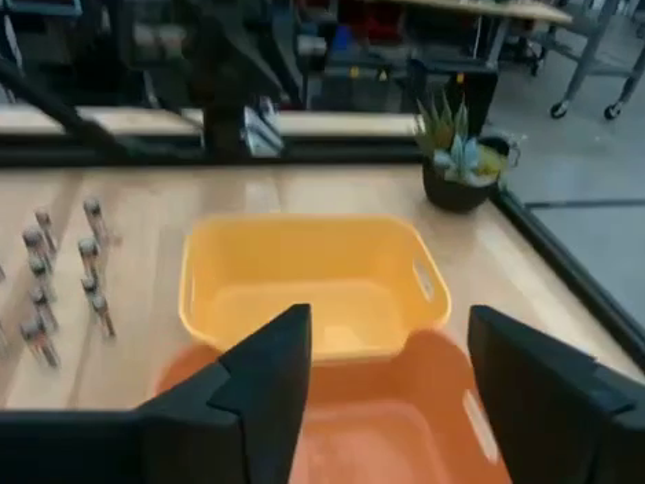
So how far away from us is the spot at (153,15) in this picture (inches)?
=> 13.3 in from the camera.
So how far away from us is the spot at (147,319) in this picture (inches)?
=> 15.6 in from the camera.
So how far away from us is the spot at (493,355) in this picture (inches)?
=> 3.5 in from the camera.
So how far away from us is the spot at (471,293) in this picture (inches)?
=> 18.2 in from the camera.
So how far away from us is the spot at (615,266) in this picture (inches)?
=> 73.9 in from the camera.
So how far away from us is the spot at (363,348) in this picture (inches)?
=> 15.3 in from the camera.
